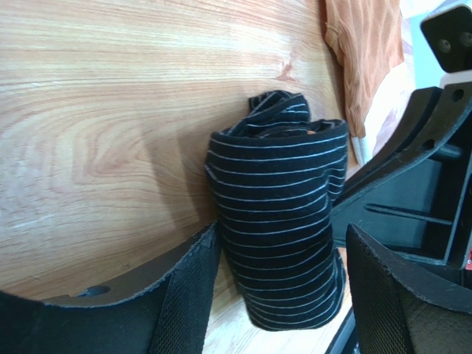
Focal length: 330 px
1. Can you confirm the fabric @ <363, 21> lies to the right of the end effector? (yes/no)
yes
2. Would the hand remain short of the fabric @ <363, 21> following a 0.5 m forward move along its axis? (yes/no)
no
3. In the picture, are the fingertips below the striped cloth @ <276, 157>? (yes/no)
yes
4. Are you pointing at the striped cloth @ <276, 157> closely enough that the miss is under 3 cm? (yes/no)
no
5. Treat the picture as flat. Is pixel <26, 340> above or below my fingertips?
below
